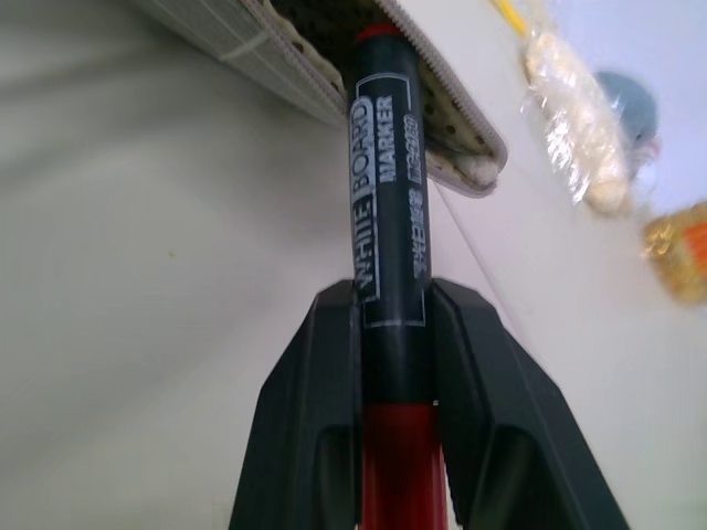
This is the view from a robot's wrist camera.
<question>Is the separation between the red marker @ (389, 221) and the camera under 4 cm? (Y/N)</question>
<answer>N</answer>
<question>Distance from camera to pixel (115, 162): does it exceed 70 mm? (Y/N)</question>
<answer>Y</answer>
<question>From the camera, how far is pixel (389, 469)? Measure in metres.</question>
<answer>0.080 m</answer>
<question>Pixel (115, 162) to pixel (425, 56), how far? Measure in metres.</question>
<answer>0.104 m</answer>
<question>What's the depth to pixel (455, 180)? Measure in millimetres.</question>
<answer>132 mm</answer>
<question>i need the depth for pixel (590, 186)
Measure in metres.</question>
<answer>0.435 m</answer>
